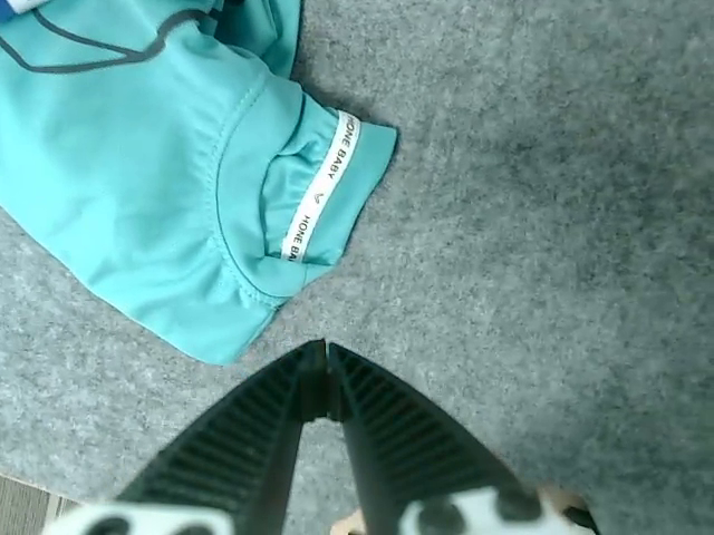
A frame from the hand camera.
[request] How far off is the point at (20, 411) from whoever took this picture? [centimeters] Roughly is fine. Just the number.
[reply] 27
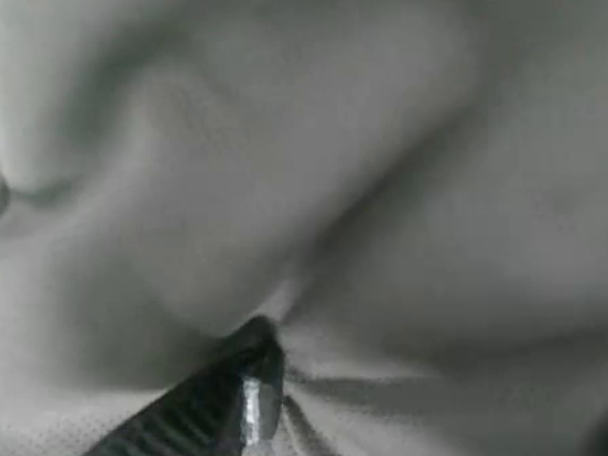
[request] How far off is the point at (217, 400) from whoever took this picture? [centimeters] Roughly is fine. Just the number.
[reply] 11
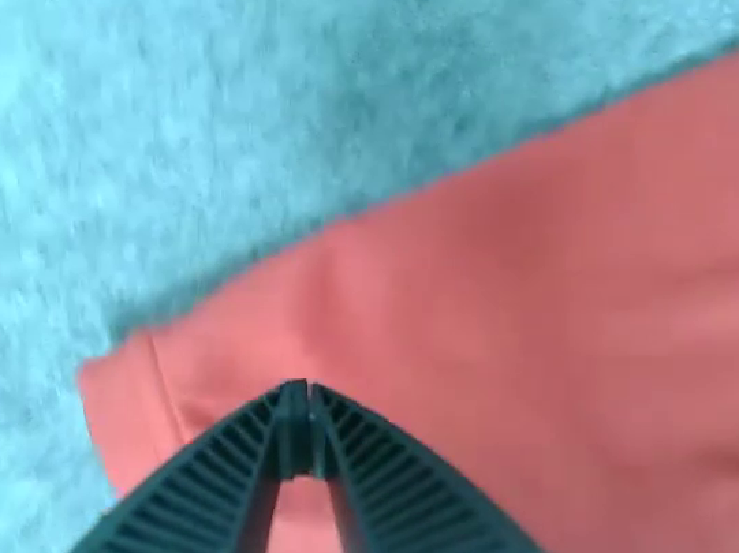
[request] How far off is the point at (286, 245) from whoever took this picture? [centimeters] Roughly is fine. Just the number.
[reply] 20
